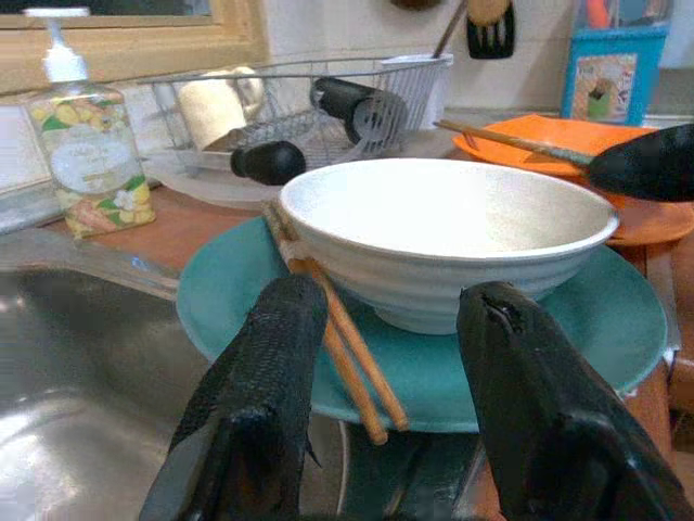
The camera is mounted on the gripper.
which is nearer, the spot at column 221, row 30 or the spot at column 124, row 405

the spot at column 124, row 405

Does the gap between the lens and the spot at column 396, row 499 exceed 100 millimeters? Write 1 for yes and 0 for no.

1

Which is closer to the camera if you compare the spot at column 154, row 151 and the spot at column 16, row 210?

the spot at column 16, row 210

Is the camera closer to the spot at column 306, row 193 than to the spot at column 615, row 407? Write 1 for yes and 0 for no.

0

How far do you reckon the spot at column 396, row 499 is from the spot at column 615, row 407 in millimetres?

roughly 116 millimeters

